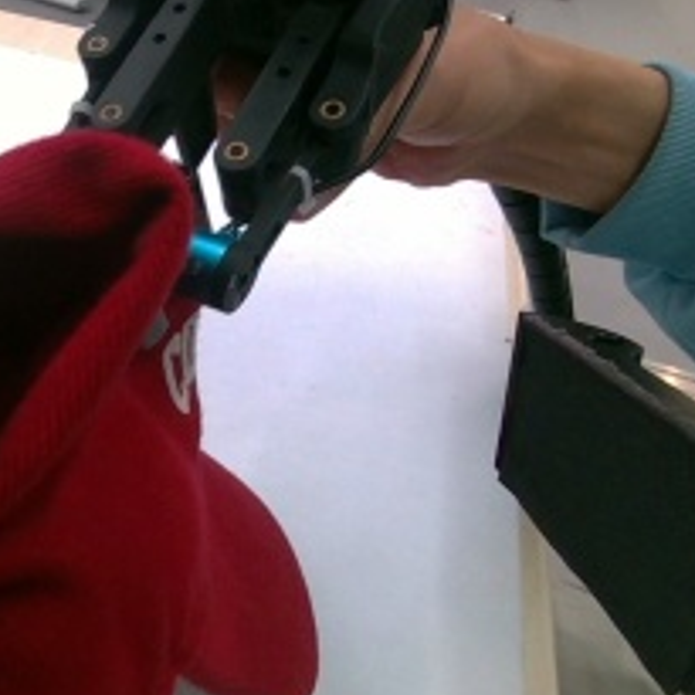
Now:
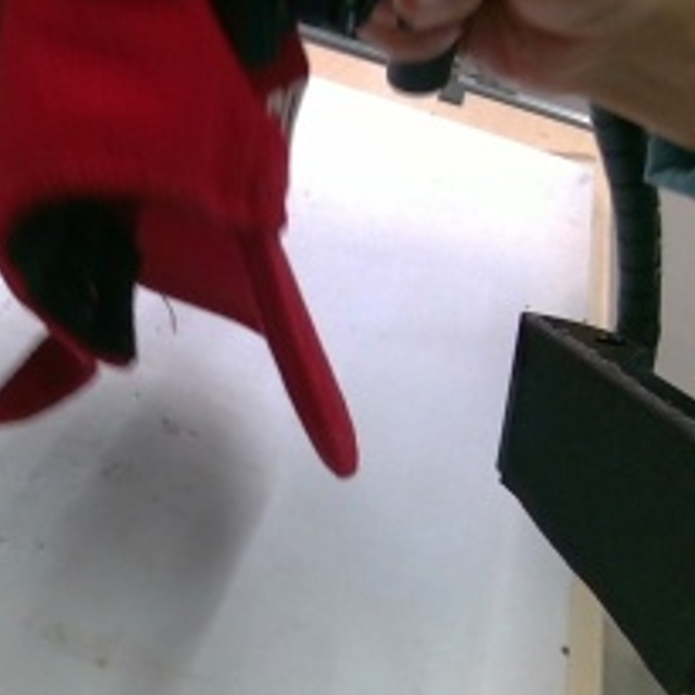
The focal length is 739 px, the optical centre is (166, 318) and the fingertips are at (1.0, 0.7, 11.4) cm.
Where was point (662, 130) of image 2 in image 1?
[553, 195]
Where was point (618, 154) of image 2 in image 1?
[513, 204]
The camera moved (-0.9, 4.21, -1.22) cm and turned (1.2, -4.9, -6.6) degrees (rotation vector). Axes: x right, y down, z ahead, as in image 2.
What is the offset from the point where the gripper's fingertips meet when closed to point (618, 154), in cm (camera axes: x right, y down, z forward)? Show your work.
In image 1: (513, 204)
Lens distortion: small
Corrected for the turn = (513, 204) rotated by (-1.2, 4.9, 6.6) degrees = (603, 261)
Shift in y = 261 - 154 = 107 px
Pixels from centre = 261 - 318 = -57 px
Depth = (focal length · move down - pixels from centre · move ahead) / shift = (739 · 4.21 - (-57) · (-1.22)) / 107 = (3111.19 - 69.54) / 107 = 3041.65 / 107 = 28.4 cm
Right of the camera ≈ 17.6 cm
Down from the camera ≈ -6.4 cm
From the fingertips = (right, down, depth) - fingertips = (17.6, -6.4, 28.4) - (1.0, 0.7, 11.4) = (16.6, -7.1, 17.0) cm
Between the fingers? no
